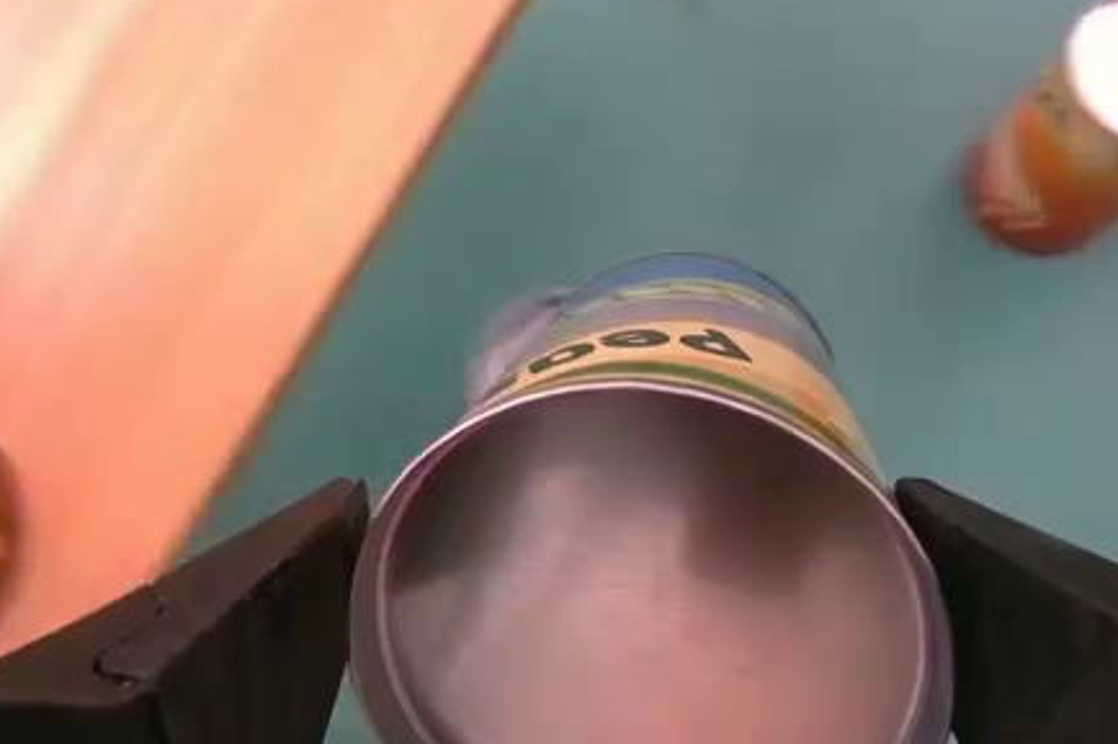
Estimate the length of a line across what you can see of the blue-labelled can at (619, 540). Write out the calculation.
Actual size ≈ 6.1 cm
Endpoints: (369, 540), (918, 540)
Size in pixels = 918 - 369 = 549 px
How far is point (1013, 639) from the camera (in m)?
0.08
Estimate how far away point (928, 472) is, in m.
0.35
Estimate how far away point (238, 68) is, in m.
0.25
